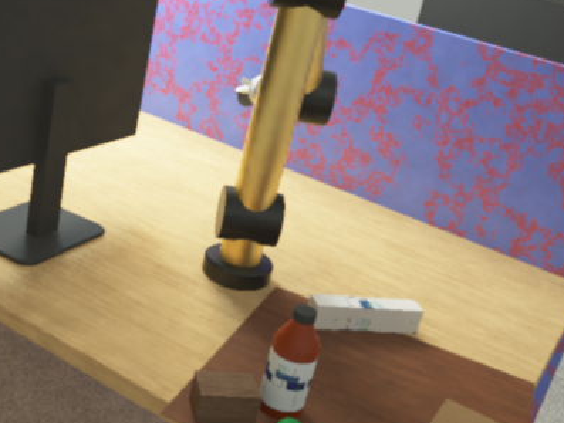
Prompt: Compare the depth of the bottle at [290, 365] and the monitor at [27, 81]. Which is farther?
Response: The more distant is the monitor.

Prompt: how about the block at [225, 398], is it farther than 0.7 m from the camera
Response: Yes.

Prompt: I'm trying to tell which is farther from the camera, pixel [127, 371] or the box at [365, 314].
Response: The box at [365, 314] is more distant.

